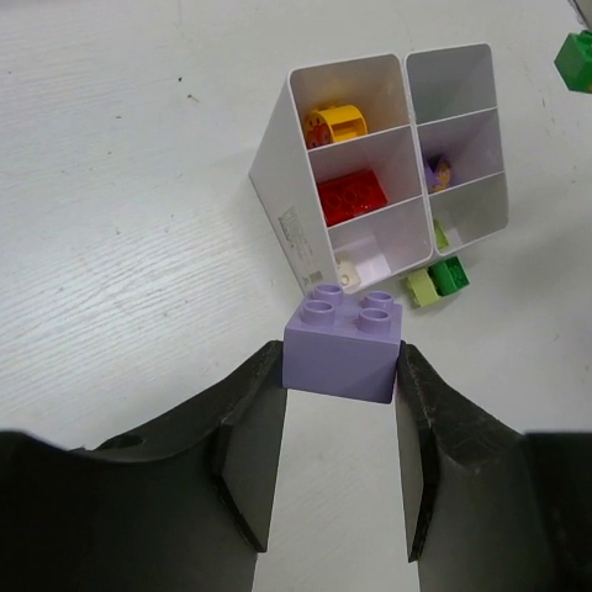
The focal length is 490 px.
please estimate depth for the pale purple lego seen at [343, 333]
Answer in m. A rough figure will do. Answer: 0.13
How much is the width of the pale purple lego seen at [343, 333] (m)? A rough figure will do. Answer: 0.03
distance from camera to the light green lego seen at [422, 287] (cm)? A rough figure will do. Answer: 45
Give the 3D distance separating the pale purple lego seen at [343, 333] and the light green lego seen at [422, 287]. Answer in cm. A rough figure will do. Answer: 32
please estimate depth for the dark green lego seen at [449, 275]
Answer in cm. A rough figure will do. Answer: 43
